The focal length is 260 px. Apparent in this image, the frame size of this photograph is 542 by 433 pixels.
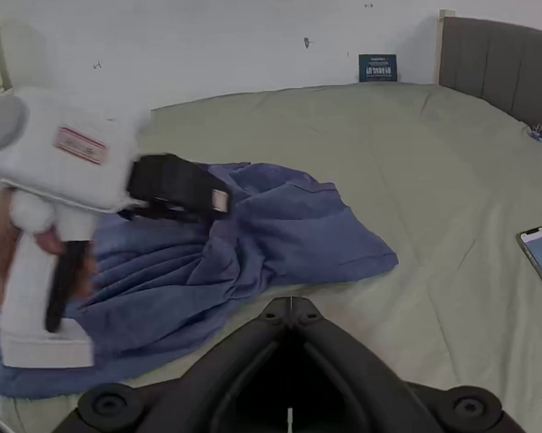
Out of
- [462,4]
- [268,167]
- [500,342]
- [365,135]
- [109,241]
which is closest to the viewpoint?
[500,342]

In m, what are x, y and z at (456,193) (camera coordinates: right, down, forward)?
(0.296, -0.029, 0.349)

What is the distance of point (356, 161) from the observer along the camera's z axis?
45.6cm

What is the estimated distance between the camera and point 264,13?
80.2 cm

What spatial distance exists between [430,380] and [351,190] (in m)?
0.29

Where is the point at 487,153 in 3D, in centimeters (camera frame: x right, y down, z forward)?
(44.4, -11.8, 40.3)

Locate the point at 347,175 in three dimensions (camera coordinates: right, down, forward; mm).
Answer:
(131, -70, 430)

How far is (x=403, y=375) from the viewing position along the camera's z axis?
19.2 centimetres

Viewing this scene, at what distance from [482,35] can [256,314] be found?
0.98 metres

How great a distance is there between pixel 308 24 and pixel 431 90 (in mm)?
542

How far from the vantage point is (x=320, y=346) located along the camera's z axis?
0.250 feet

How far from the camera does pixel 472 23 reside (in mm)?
528

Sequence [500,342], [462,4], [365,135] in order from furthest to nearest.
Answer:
[462,4], [365,135], [500,342]

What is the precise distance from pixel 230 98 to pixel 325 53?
428 millimetres

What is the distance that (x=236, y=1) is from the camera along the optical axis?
2.523ft

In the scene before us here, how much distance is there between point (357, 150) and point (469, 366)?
41.7 centimetres

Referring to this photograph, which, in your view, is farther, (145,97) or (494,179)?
(145,97)

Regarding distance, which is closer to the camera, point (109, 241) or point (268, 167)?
point (109, 241)

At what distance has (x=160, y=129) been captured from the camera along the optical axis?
2.447 feet

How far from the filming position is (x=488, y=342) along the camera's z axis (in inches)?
7.34

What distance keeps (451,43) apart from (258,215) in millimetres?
1012

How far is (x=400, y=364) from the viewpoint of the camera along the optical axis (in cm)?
20.1

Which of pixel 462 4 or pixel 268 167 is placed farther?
pixel 462 4
